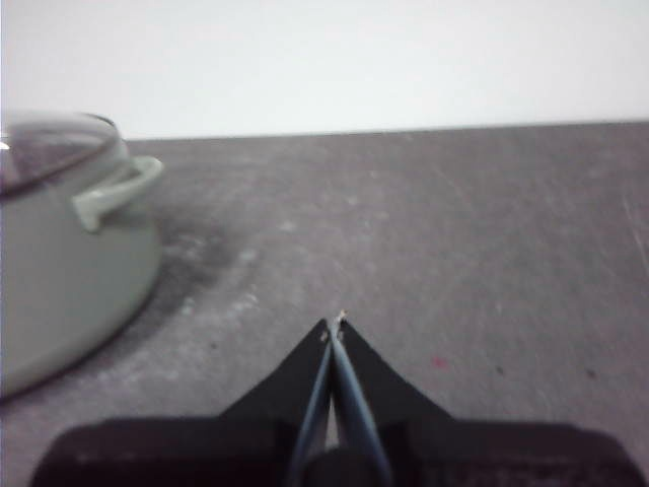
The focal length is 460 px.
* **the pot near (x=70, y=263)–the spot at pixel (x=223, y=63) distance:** 56.0 centimeters
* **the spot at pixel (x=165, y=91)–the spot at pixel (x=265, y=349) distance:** 62.6 centimeters
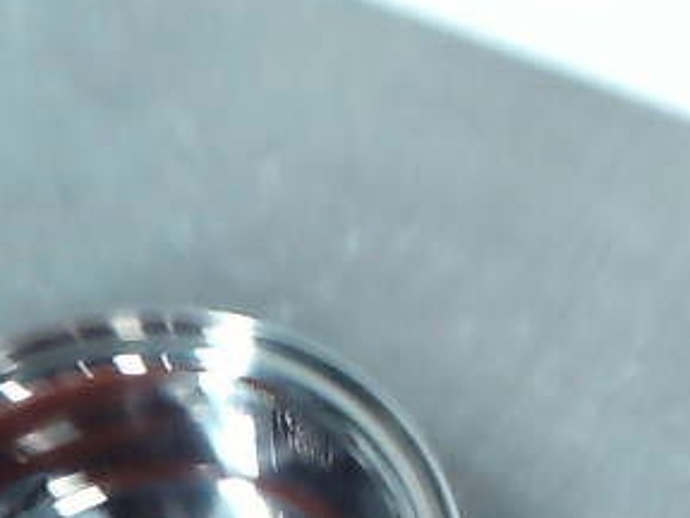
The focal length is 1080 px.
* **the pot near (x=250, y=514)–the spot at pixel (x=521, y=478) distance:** 15.0 centimeters
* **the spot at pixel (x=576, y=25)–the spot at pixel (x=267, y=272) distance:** 28.7 centimeters
